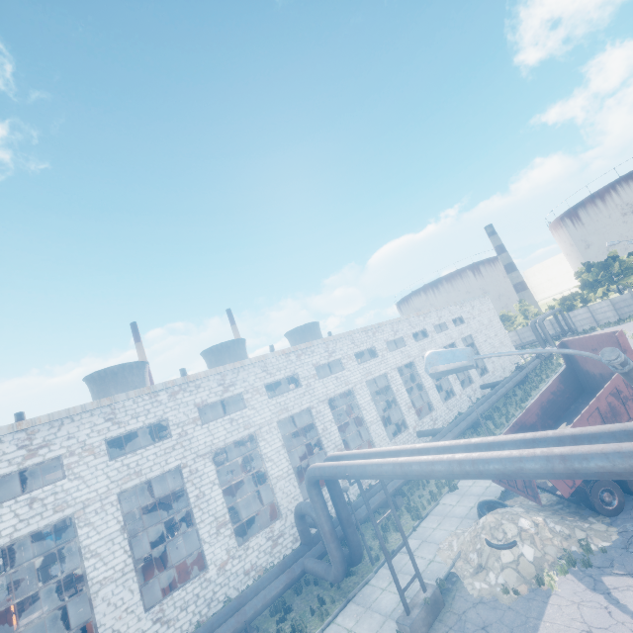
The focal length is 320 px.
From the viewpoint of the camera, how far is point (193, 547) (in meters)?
18.1

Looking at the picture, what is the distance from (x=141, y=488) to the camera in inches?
1180

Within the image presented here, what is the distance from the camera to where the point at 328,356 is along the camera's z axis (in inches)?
993

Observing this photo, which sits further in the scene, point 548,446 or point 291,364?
point 291,364

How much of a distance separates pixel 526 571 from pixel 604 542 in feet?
9.09

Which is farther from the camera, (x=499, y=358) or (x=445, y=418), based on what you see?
(x=499, y=358)

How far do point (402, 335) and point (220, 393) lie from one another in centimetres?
1933

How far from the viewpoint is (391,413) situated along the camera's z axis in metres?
31.8

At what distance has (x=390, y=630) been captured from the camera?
10.4 metres

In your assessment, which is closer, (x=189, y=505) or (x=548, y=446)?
(x=548, y=446)

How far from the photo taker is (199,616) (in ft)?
48.3

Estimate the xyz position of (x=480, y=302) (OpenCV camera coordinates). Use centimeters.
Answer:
(2342, -205, 4528)

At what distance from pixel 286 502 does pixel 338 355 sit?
36.6 feet

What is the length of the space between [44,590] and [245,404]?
2296cm

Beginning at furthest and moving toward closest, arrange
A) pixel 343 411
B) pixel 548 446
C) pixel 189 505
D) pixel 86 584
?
pixel 343 411
pixel 189 505
pixel 86 584
pixel 548 446

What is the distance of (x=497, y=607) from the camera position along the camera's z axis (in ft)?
31.9

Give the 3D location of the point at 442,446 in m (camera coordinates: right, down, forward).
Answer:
(3.62, 3.74, 9.09)

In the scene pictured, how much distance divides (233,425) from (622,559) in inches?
671

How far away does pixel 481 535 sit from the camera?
1212 centimetres

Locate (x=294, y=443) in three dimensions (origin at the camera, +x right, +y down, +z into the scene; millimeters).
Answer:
(-3880, 22161, 55188)

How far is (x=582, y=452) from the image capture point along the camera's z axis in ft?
19.3

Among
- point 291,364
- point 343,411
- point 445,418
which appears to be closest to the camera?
point 291,364

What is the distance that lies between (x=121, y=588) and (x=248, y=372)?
1148 centimetres
